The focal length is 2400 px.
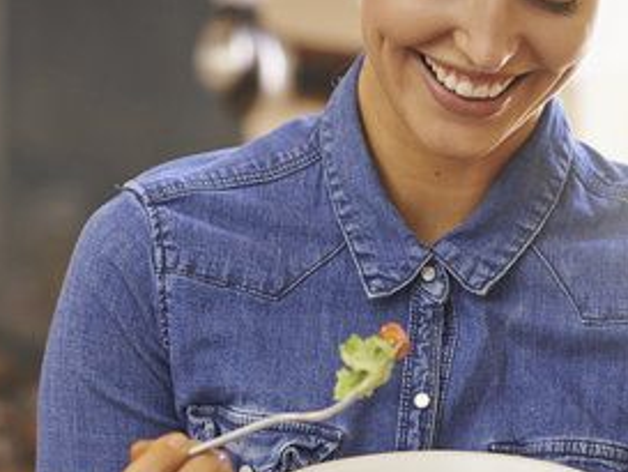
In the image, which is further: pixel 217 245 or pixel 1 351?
pixel 1 351

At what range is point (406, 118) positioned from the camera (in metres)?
1.26

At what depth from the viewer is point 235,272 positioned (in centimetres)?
131

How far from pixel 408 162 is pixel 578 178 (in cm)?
10

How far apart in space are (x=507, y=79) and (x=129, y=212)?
23 cm

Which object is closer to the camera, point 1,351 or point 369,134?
point 369,134

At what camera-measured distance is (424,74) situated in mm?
1234

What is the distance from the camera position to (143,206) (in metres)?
1.31

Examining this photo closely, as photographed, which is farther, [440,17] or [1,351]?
[1,351]

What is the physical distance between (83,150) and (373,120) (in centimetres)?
221

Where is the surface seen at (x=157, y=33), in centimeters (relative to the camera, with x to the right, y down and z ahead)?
(-22, -28, 331)

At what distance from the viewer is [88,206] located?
352 cm

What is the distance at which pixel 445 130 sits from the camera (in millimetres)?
1239

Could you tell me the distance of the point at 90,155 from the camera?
349 centimetres

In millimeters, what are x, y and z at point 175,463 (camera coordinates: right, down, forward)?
(-65, 108, 1138)

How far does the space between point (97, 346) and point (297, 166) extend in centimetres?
15

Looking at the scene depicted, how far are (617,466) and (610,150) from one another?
1.15 metres

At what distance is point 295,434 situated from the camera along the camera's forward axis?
130 centimetres

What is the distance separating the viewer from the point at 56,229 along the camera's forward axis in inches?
141

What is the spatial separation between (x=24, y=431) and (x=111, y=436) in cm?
210

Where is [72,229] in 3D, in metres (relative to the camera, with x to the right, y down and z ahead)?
(-0.36, -0.01, 3.53)
